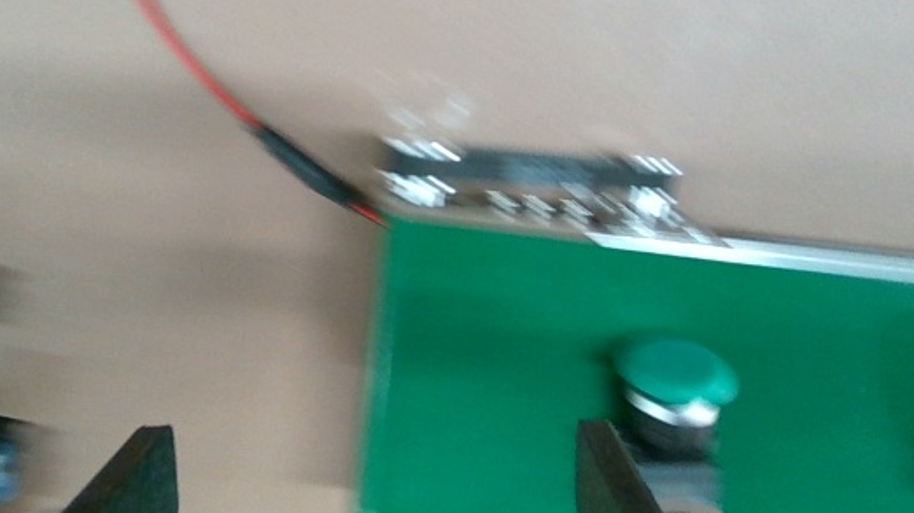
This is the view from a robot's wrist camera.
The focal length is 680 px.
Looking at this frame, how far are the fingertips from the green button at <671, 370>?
Estimated at 14.4 cm.
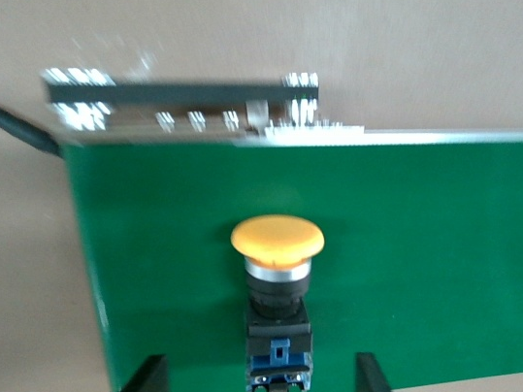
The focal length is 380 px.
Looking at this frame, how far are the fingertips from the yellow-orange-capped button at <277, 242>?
Estimated at 5.5 cm.
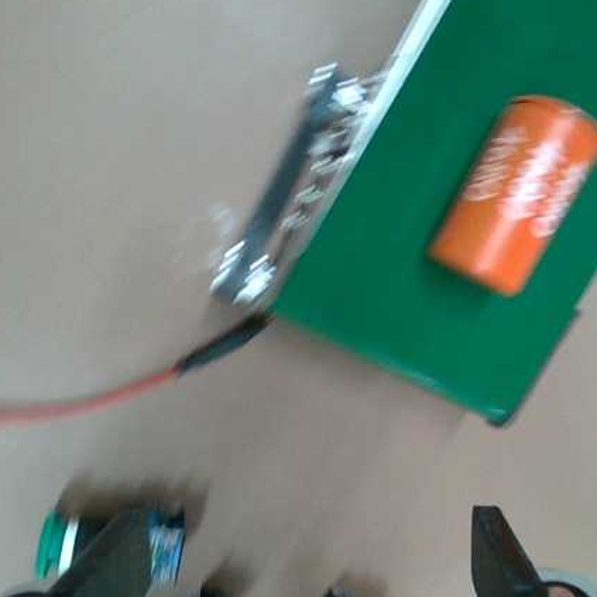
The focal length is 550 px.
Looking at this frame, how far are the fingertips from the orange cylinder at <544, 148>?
Estimated at 18.9 cm.
